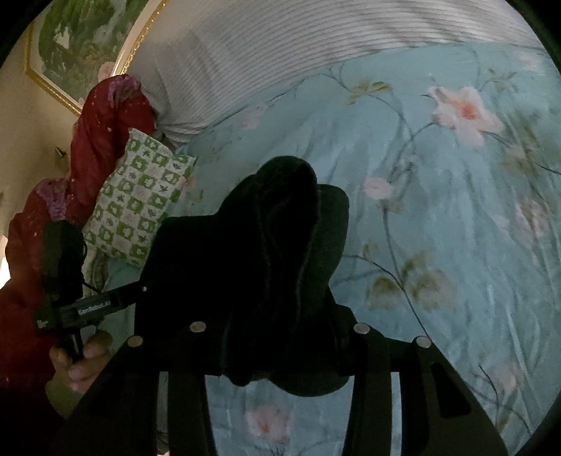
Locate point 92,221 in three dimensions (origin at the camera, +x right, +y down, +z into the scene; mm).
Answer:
(-478, -28, 401)

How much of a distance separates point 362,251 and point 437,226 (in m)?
0.08

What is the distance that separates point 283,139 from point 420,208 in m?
0.23

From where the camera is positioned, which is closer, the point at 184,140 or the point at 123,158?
the point at 123,158

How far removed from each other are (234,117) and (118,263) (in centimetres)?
49.0

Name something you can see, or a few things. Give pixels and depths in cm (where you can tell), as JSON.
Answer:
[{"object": "pants", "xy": [267, 253]}, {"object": "white striped pillow", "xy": [281, 53], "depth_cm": 28.9}, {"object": "light blue floral sheet", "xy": [456, 228], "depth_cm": 14.6}, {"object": "red quilt", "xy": [105, 116]}, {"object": "green-and-white checked pillow", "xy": [140, 207], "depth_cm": 46.3}]

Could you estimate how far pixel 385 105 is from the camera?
22.6 cm

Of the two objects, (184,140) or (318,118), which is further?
(184,140)

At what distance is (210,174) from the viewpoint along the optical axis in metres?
0.44

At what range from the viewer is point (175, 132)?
0.57 metres

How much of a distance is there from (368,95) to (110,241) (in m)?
0.61

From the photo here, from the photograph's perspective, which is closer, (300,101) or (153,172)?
(300,101)

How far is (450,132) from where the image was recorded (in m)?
0.17

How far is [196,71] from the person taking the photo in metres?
0.35

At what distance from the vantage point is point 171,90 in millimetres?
401

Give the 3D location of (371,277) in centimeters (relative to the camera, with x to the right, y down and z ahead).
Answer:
(8.3, 4.0, 17.9)

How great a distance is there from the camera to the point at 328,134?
27.2 cm

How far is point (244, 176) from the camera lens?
35.6cm
